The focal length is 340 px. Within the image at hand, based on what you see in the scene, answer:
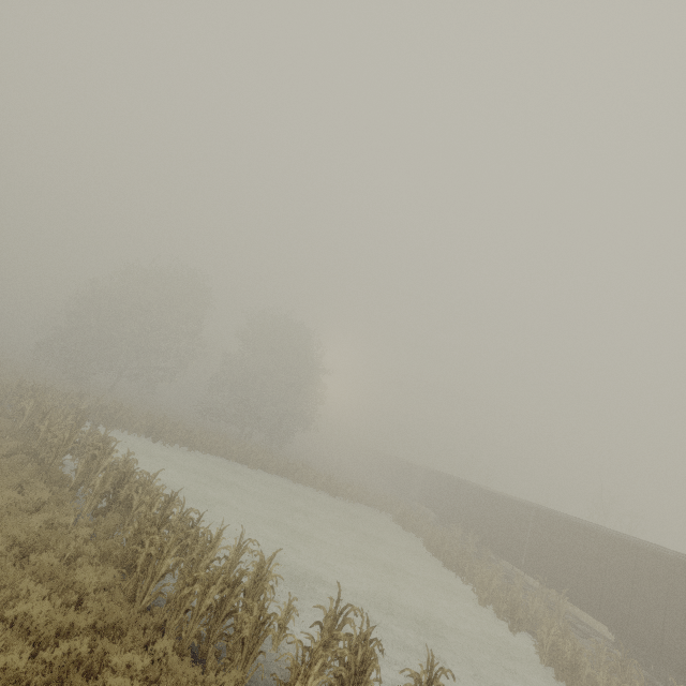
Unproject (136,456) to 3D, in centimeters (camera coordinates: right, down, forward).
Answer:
(-1289, 706, 2142)

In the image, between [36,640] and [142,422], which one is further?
[142,422]

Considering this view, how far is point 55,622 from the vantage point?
5.78 m

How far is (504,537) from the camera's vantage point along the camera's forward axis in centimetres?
2248

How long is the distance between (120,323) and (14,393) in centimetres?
1835

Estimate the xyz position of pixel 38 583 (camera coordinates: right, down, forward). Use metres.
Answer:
(-6.28, 4.95, 7.06)

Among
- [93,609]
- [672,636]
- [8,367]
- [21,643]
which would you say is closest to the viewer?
[21,643]

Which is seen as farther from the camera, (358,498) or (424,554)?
(358,498)

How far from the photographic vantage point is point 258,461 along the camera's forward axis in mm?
30688

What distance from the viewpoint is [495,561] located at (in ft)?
84.6

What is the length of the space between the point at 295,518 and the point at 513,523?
14.1 m

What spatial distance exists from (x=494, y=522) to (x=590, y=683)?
37.9 ft

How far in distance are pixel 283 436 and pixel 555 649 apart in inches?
1294

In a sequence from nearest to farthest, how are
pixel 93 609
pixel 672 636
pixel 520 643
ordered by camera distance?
1. pixel 93 609
2. pixel 672 636
3. pixel 520 643

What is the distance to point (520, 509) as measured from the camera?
72.3ft

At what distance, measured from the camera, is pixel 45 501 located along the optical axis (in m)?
10.5

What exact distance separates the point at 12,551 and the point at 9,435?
390 inches

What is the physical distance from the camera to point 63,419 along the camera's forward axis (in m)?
16.0

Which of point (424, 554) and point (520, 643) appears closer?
point (520, 643)

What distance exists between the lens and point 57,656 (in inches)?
209

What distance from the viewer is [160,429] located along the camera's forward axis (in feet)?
87.0
